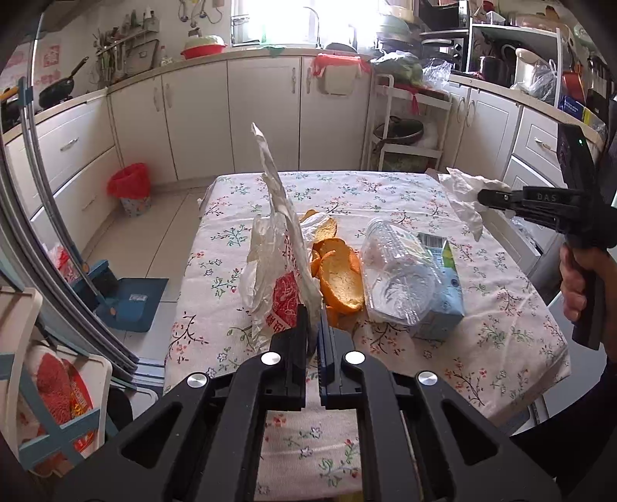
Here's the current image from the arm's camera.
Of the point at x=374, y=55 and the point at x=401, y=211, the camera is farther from the point at x=374, y=55.
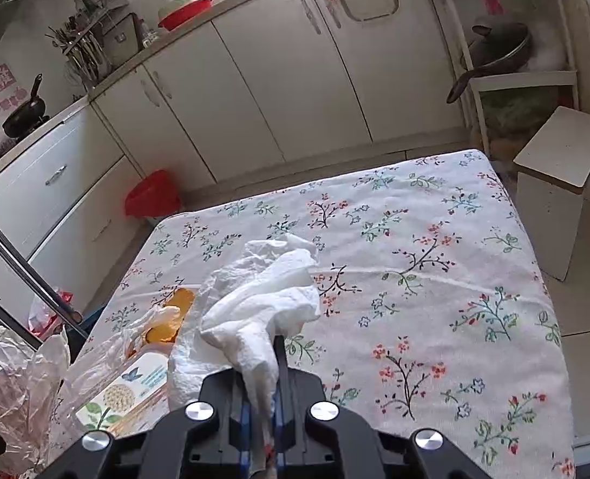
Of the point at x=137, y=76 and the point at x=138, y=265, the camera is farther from the point at x=137, y=76.
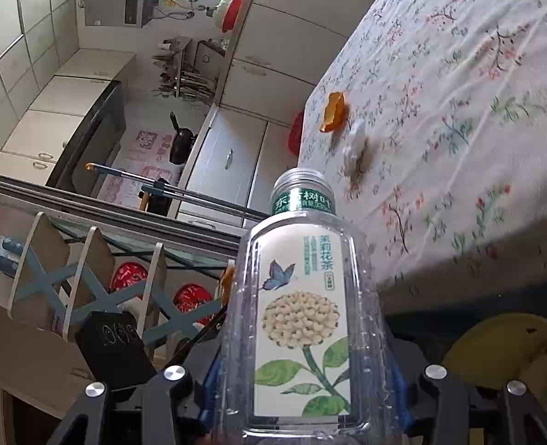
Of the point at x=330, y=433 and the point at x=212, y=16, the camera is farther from the point at x=212, y=16.
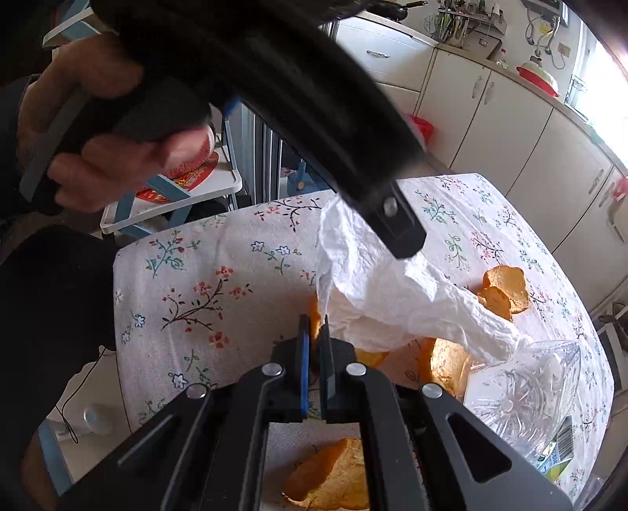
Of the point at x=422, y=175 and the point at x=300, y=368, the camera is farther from the point at x=422, y=175.
